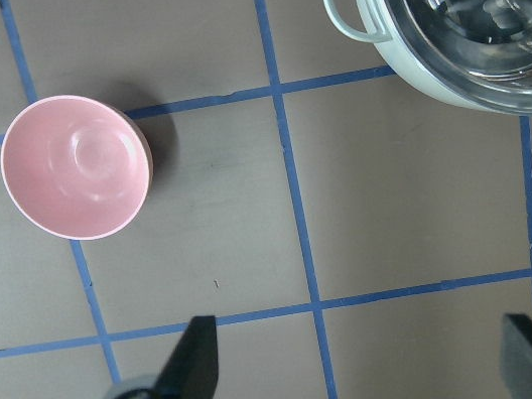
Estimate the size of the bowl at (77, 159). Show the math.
Physical size ~ 13.2 cm
Edges: (3, 143), (146, 191)
Size in pixels = sqrt((146 - 3)**2 + (191 - 143)**2) = 151 px
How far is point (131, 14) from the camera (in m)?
0.446
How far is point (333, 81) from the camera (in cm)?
45.8
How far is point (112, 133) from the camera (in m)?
0.460
